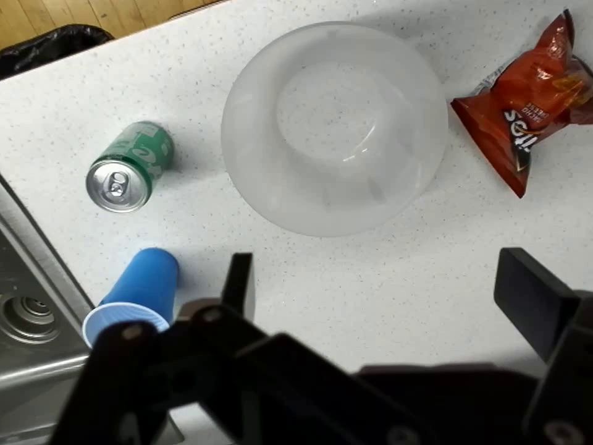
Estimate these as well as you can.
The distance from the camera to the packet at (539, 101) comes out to 0.42 metres.
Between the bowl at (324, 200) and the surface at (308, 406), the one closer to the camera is the surface at (308, 406).
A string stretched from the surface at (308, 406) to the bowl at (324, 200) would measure 0.42 metres.
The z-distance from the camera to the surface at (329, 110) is 0.48 metres.
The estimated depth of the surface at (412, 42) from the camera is 0.45 metres.
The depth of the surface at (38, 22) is 1.23 metres.
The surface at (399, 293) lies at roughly 0.61 metres from the camera.
